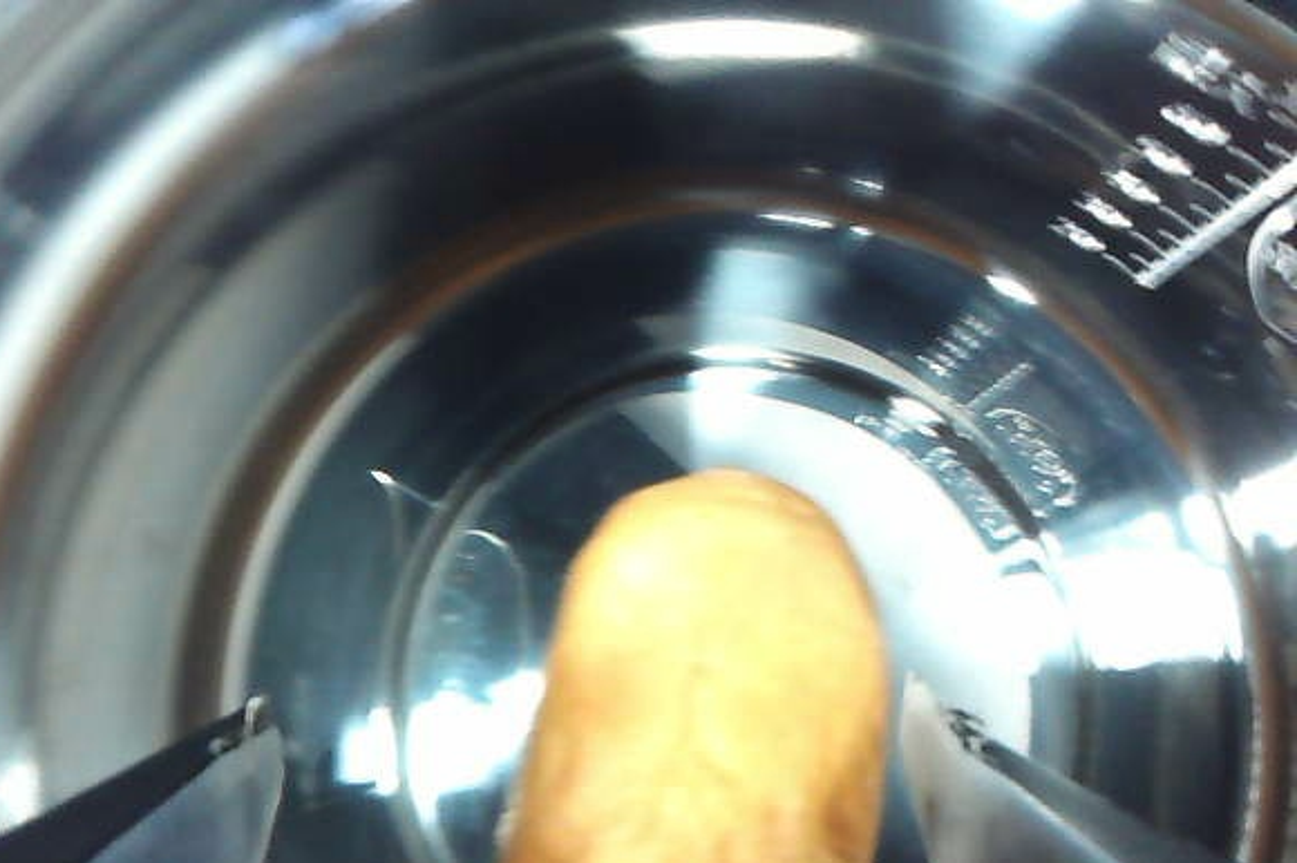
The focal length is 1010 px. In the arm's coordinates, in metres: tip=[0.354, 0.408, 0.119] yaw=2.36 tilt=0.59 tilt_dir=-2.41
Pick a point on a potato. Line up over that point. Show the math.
Potato: pixel (694, 750)
Where the gripper would land: (598, 728)
Offset right in the picture ≈ 0.012 m
Offset up in the picture ≈ -0.004 m
Picture right, in the arm's axes = (cos(yaw), sin(yaw)) = (cos(2.36), sin(2.36)) = (-0.710, 0.704)
Picture up, in the arm's axes = (-sin(yaw), cos(yaw)) = (-0.704, -0.710)
Move = offset right × picture right + offset up × picture up = 0.012 × (-0.710, 0.704) + (-0.004) × (-0.704, -0.710) = (-0.006, 0.011) m
Target = tip + move = (0.354, 0.408) + (-0.006, 0.011) = (0.348, 0.419) m
Length of the move = √((-0.006)² + 0.011²) = 0.013 m
Already lined up (within 0.02 m)? 0.013 < 0.02, so yes
